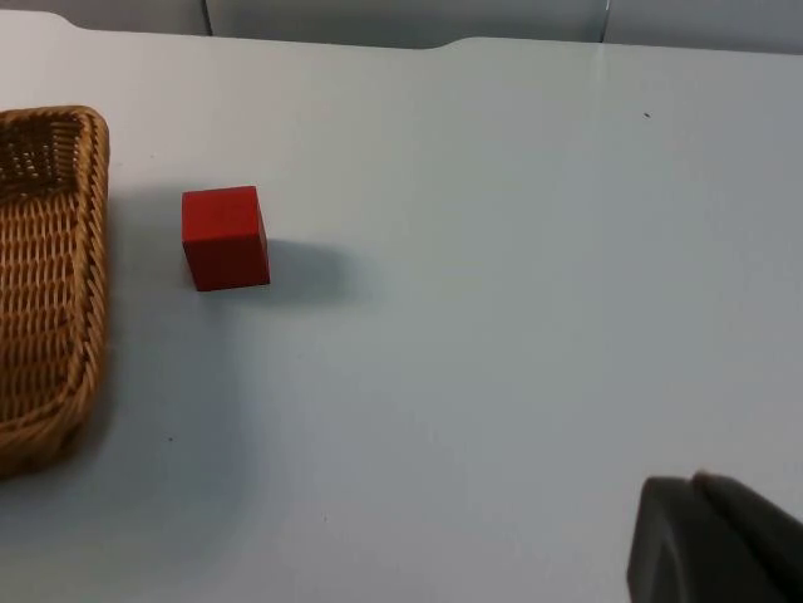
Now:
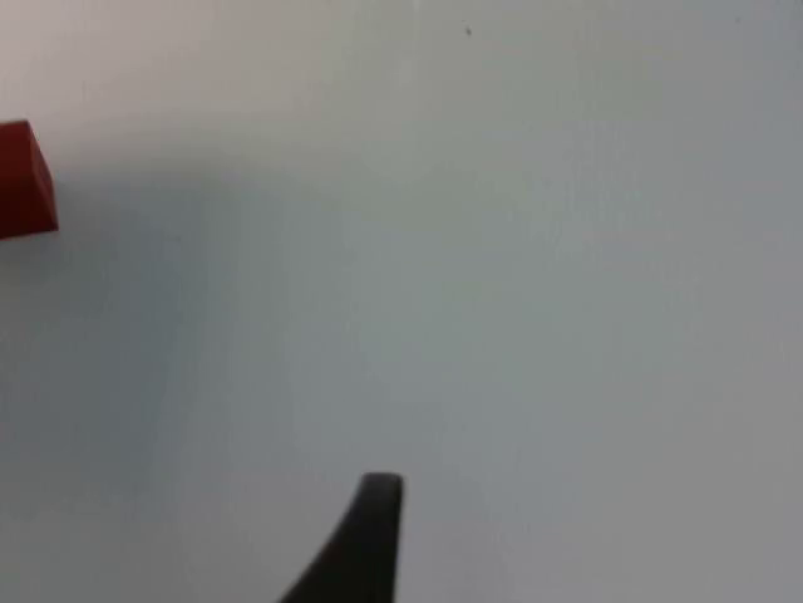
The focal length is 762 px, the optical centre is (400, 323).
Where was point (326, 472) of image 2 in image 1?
[499, 538]
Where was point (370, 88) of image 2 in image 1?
[547, 194]
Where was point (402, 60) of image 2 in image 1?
[577, 171]
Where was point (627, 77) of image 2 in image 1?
[802, 191]
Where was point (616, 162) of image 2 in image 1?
[792, 269]
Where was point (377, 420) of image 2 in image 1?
[548, 493]
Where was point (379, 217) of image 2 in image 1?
[553, 308]
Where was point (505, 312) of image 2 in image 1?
[677, 403]
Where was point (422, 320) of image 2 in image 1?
[594, 404]
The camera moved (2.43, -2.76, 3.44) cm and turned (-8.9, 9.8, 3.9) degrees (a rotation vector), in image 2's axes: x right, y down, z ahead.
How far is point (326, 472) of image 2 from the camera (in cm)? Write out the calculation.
Same point in image 1: (499, 538)
Lens distortion: small
With the camera's turn undone = (499, 538) rotated by (8.9, -9.8, -3.9) degrees = (377, 411)
Parallax in y = 411 - 472 = -61 px
Pixels from centre = 411 - 323 = 88 px
Depth = (focal length * move down - pixels from centre * move ahead) / parallax = (762 * (-2.76) - 88 * 3.44) / (-61) = (-2103.12 - 302.72) / (-61) = -2405.84 / (-61) = 39.4 cm
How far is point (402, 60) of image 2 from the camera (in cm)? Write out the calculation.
Same point in image 1: (577, 171)
Lens distortion: small
With the camera's turn undone = (577, 171) rotated by (8.9, -9.8, -3.9) degrees = (433, 40)
Parallax in x = 433 - 402 = 31 px
Pixels from centre = 433 - 400 = 33 px
Depth = (focal length * move right - pixels from centre * move ahead) / parallax = (762 * 2.43 - 33 * 3.44) / 31 = (1851.66 - 113.52) / 31 = 1738.14 / 31 = 56.1 cm
